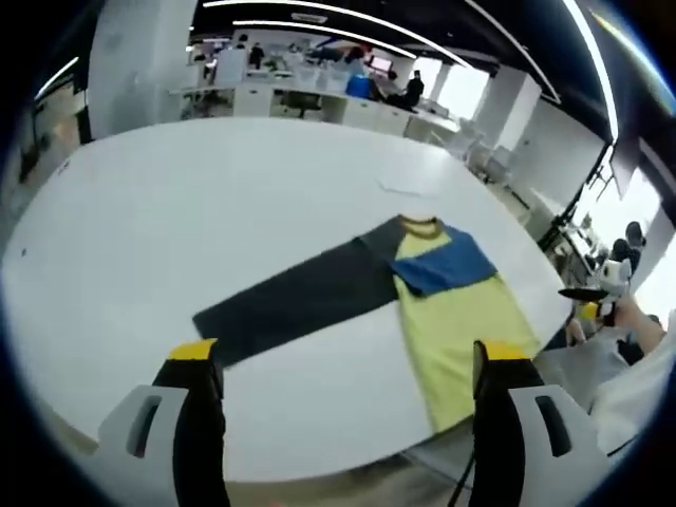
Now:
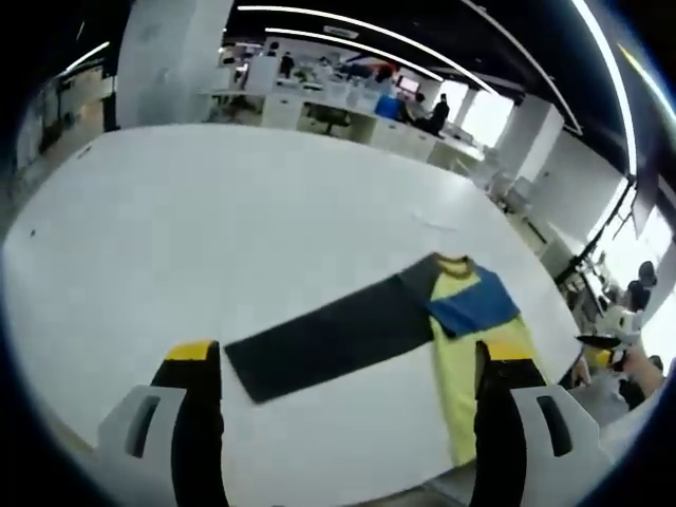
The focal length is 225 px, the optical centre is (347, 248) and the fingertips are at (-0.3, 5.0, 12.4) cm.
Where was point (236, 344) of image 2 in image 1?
[203, 313]
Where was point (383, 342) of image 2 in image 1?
[346, 301]
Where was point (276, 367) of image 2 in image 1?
[241, 330]
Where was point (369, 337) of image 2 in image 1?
[331, 297]
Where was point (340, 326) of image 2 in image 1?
[303, 289]
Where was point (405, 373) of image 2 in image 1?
[371, 331]
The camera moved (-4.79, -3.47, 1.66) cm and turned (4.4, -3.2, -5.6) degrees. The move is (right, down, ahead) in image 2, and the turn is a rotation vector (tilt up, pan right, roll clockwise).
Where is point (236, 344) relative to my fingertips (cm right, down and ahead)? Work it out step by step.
In image 1: (203, 313)
Lens distortion: too large to triangulate
Depth by eye: about 24.8 cm
Right of the camera: about -14.5 cm
Down from the camera: about 12.6 cm
From the fingertips = (right, down, depth) - fingertips = (-14.5, 12.6, 24.8) - (-0.3, 5.0, 12.4) = (-14.2, 7.6, 12.4) cm
Would the fingertips close on that exact spot? no
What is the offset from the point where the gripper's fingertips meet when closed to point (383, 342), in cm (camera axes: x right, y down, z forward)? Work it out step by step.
In image 1: (346, 301)
Lens distortion: too large to triangulate
Depth by eye: about 31.7 cm
Right of the camera: about 5.6 cm
Down from the camera: about 14.4 cm
From the fingertips = (right, down, depth) - fingertips = (5.6, 14.4, 31.7) - (-0.3, 5.0, 12.4) = (5.9, 9.4, 19.3) cm
Would the fingertips close on that exact spot? no
